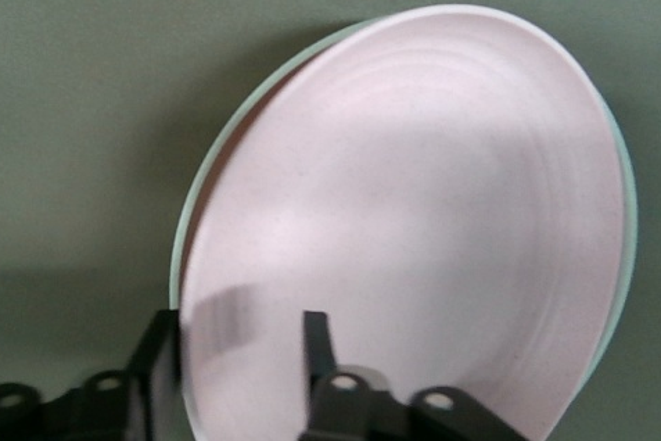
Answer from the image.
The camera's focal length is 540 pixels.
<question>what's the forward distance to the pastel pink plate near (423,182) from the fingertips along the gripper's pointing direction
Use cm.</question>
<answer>approximately 5.2 cm</answer>
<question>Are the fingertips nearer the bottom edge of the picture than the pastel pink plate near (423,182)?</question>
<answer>yes</answer>
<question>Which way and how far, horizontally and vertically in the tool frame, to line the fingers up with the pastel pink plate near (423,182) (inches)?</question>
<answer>right by 2.7 in; up by 1.9 in</answer>
